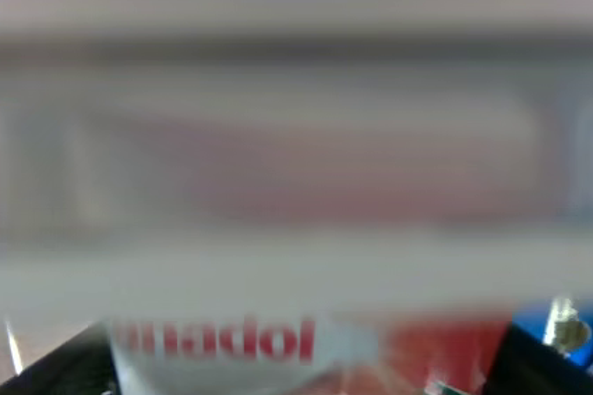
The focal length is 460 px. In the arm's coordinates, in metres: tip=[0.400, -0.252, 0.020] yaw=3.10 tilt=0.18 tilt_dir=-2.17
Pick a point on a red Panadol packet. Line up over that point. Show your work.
Red Panadol packet: at (349, 367)
Spot straight below the gripper: (281, 281)
Error right in the image ≈ 0.008 m
Error up in the image ≈ 0.011 m (measured parallel to the ground, though from here the point appears below the landing spot)
Image right, in the arm's axes = (cos(yaw), sin(yaw)) = (cos(3.10), sin(3.10)) = (-0.999, 0.042)
Image up, in the arm's axes = (-sin(yaw), cos(yaw)) = (-0.042, -0.999)
Move = error right · image right + error up · image up = 0.008 · (-0.999, 0.042) + 0.011 · (-0.042, -0.999) = (-0.008, -0.011) m
New position = tip + move = (0.400, -0.252) + (-0.008, -0.011) = (0.392, -0.263) m
Length of the move = √((-0.008)² + (-0.011)²) = 0.014 m
Lined up already (within 0.02 m)? 0.014 < 0.02, so yes
